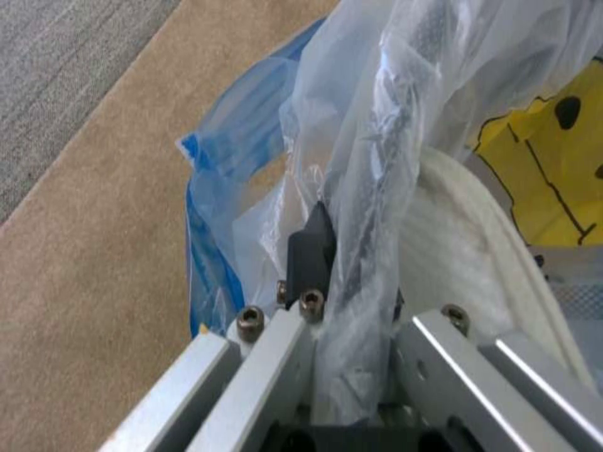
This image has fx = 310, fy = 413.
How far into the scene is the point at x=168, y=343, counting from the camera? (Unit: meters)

Approximately 0.425 m

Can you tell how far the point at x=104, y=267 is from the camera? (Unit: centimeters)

Approximately 44.7 cm

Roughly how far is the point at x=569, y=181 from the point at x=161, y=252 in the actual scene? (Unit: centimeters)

Approximately 47.2 cm

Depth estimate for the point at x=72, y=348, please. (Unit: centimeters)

Approximately 40.7 cm

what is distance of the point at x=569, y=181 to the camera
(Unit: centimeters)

Approximately 18.2 cm

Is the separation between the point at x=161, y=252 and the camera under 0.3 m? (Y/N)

N

